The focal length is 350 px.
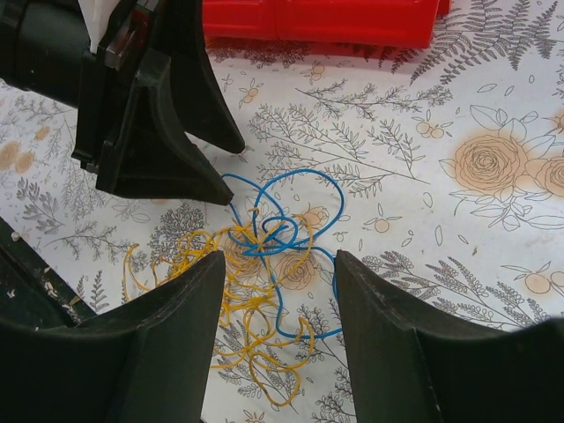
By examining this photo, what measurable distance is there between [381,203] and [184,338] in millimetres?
175

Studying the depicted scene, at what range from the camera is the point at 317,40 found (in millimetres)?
269

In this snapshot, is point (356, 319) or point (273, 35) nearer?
point (356, 319)

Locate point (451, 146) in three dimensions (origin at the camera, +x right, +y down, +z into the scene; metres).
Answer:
(0.113, -0.046, 0.229)

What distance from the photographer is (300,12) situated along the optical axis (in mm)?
263

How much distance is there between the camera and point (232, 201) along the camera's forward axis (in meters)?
0.275

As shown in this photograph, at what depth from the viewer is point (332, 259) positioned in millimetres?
229

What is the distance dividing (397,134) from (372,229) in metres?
0.073

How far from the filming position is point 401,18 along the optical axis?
23.1 cm

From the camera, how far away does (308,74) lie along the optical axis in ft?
0.963

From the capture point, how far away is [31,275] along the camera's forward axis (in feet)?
1.097

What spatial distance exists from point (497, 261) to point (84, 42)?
9.68 inches

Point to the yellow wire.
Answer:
(251, 318)

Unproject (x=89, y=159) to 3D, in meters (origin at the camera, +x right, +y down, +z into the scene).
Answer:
(-0.112, -0.033, 0.199)

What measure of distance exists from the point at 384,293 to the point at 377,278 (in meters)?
0.014

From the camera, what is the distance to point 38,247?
335mm

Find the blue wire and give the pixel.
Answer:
(282, 225)

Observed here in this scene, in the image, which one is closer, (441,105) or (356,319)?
(356,319)

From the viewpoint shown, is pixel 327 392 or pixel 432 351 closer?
pixel 432 351
